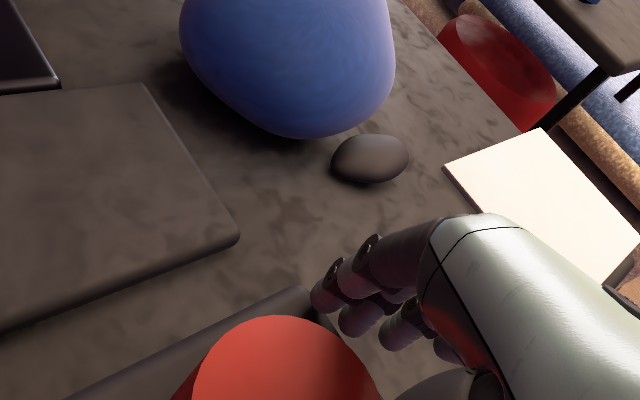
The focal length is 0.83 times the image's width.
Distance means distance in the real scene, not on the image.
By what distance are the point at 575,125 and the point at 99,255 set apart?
1.12 m

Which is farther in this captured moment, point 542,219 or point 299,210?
point 542,219

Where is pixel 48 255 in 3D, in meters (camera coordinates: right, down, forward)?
(-0.156, 0.032, 0.309)

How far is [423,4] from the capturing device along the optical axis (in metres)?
1.38

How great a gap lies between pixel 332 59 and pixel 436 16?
3.386ft

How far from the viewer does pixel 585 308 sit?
93mm

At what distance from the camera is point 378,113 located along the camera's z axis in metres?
0.60

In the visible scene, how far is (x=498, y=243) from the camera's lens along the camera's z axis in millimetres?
119

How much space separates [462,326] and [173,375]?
111 millimetres

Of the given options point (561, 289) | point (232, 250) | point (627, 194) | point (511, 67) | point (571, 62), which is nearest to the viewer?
point (561, 289)

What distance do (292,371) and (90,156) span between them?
268 mm

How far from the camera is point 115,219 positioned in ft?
1.12

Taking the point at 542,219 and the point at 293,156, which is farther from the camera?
the point at 542,219

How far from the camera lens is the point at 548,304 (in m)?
0.10

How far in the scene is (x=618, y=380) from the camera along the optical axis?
74mm

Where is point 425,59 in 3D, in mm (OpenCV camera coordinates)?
(145, -193, 736)

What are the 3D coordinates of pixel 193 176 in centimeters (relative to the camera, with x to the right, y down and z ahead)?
(-9.3, -1.7, 39.4)

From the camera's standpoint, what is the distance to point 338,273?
0.650ft

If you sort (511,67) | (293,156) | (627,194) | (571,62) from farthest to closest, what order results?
(571,62), (627,194), (511,67), (293,156)

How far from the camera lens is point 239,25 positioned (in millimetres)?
422

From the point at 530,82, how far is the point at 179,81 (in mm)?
716

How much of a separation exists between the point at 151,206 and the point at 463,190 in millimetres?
344

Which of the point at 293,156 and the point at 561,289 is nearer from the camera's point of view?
the point at 561,289
